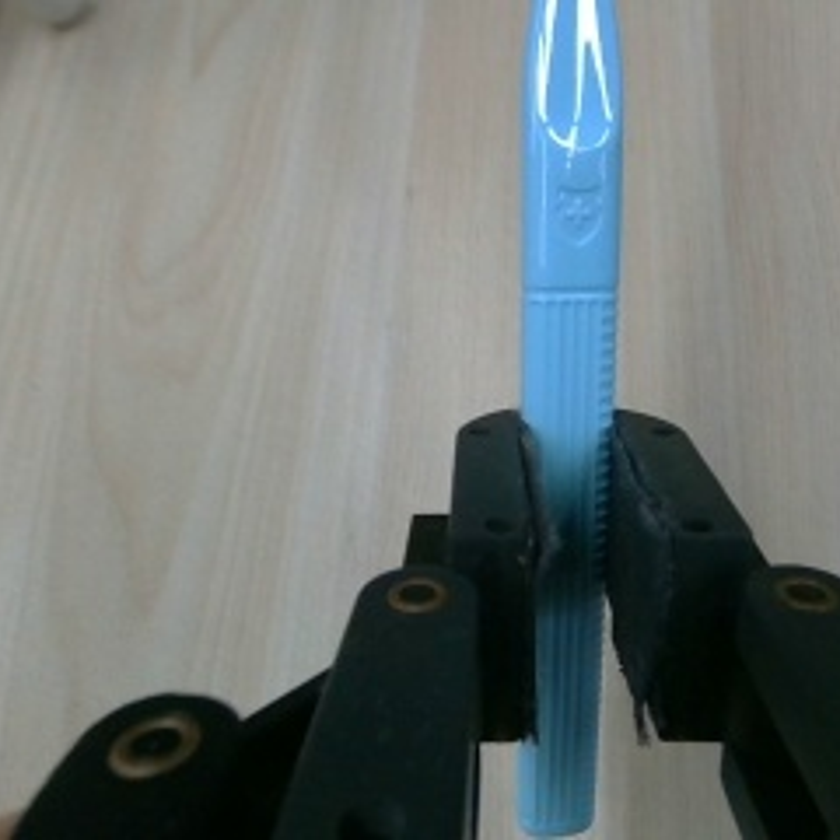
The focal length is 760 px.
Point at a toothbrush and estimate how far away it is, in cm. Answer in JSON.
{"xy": [568, 264], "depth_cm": 8.4}
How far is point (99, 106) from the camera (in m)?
0.229
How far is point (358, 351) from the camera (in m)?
0.187
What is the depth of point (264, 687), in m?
0.163
